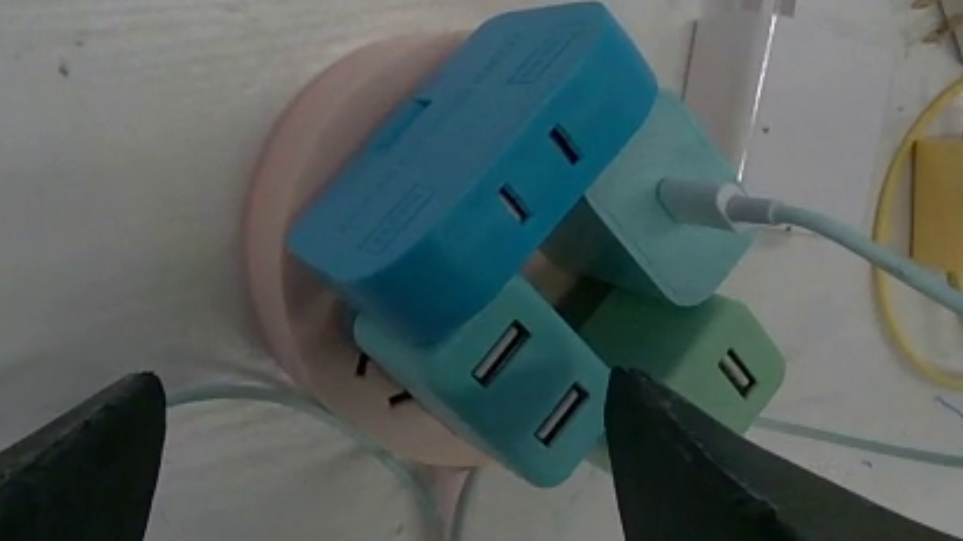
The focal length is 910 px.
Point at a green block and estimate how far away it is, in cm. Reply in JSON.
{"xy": [710, 353], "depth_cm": 17.5}
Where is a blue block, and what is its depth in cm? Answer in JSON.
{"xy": [481, 162], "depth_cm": 14.0}
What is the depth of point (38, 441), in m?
0.111
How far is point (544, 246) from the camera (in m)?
0.199
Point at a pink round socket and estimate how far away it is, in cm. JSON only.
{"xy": [336, 110], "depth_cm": 19.7}
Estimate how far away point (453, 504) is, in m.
0.240
